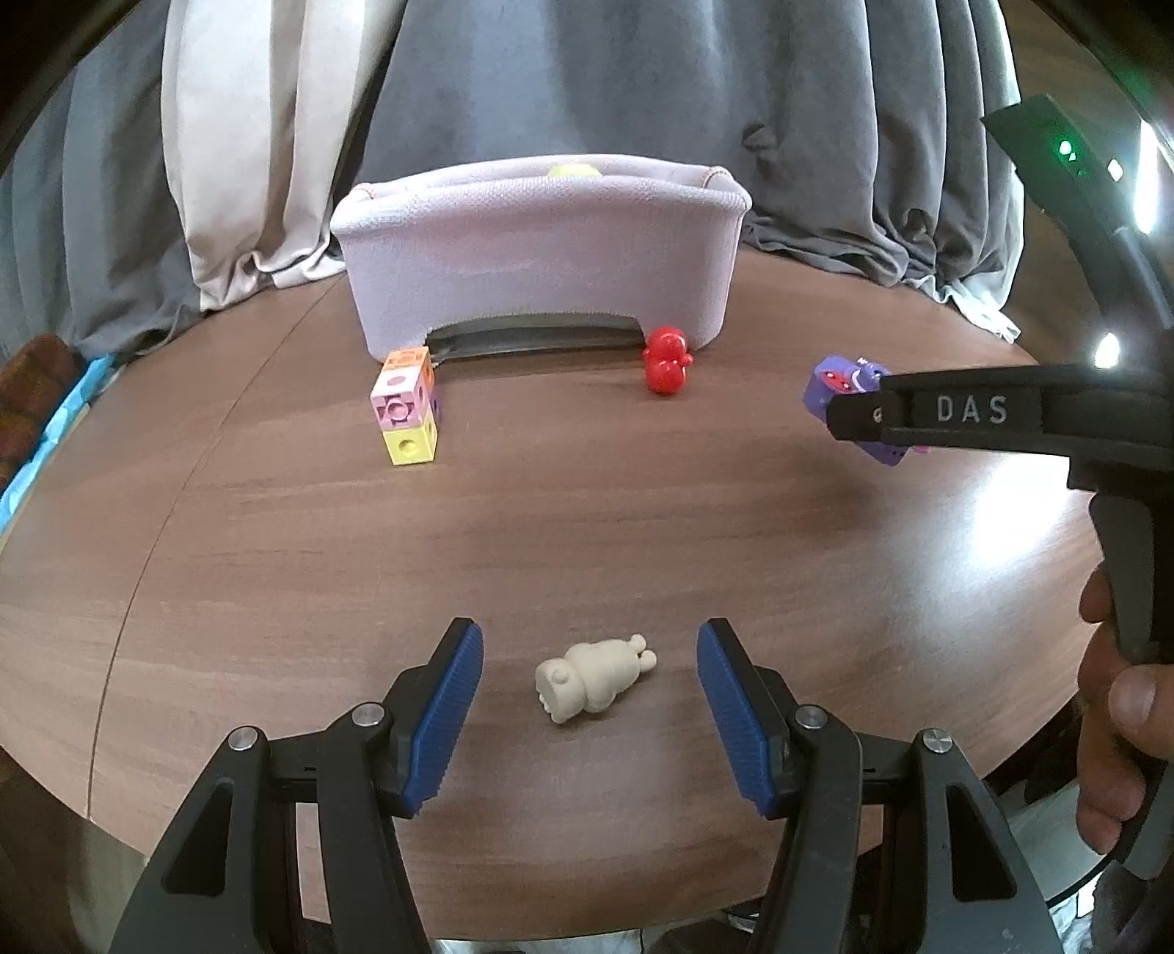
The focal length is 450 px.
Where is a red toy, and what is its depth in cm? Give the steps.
Pixel: (666, 356)
Edges: (643, 360), (692, 360)
Size in pixels = 692 - 643 = 49 px
Actual size ≈ 2.5 cm
Distance from the camera = focal length · actual size / size in pixels = 450 · 2.5 / 49 = 23.0 cm
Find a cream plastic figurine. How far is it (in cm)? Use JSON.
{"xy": [593, 674], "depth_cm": 11.7}
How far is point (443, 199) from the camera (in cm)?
16.9
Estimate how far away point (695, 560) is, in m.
0.162
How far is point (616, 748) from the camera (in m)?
0.117
